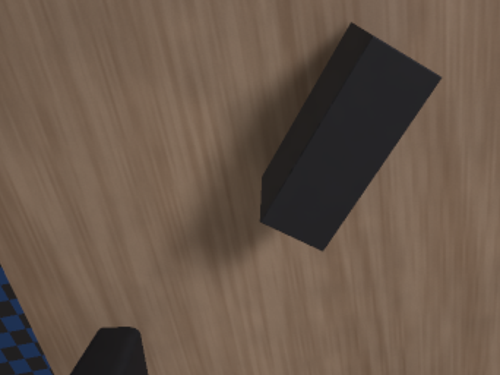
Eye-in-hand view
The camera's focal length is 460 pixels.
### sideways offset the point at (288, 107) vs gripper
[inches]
0.3 inches left

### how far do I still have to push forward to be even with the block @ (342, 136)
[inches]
~4.2 inches

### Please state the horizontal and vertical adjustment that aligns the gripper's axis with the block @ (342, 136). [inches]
0.6 inches right and 0.5 inches up

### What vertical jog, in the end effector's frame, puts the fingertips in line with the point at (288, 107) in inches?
0.4 inches up

